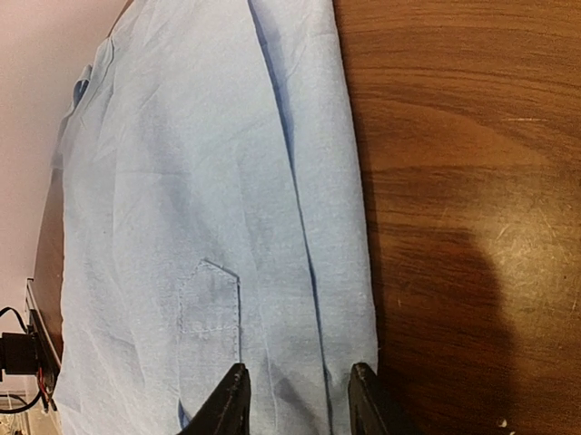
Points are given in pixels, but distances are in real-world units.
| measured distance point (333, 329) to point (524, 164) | 8 cm |
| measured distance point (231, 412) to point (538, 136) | 12 cm |
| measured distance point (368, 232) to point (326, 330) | 4 cm |
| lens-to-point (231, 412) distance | 7 cm |
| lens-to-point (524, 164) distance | 8 cm |
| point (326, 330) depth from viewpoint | 10 cm |
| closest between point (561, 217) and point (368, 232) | Point (561, 217) |
